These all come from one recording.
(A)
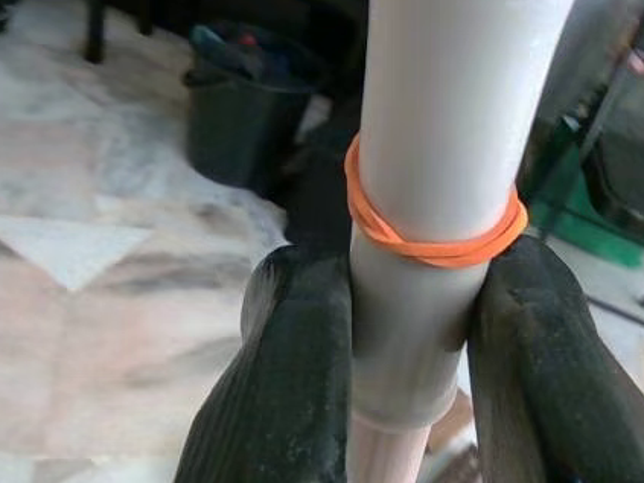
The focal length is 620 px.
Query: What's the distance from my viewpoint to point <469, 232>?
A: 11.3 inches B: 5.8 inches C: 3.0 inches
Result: C: 3.0 inches
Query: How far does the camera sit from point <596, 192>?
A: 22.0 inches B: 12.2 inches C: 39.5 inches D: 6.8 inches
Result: C: 39.5 inches
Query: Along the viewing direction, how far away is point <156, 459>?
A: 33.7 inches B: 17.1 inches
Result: A: 33.7 inches
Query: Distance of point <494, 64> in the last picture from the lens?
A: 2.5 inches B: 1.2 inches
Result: A: 2.5 inches
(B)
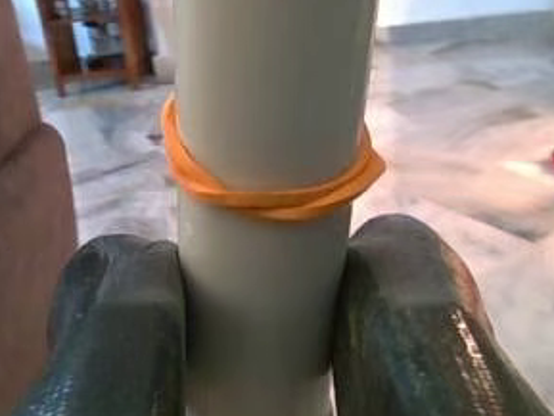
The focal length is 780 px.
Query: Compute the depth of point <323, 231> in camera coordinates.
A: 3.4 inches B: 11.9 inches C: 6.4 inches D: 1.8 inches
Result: A: 3.4 inches
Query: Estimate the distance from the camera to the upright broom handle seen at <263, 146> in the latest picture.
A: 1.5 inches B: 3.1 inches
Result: B: 3.1 inches
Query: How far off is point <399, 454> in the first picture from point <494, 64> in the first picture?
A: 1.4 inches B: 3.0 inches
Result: B: 3.0 inches
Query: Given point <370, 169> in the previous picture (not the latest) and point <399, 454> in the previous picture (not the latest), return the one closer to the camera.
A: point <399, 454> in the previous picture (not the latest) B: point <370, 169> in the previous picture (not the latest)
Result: B: point <370, 169> in the previous picture (not the latest)
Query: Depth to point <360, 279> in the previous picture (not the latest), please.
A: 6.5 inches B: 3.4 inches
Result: B: 3.4 inches
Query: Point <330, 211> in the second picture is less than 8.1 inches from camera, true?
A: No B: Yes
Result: B: Yes
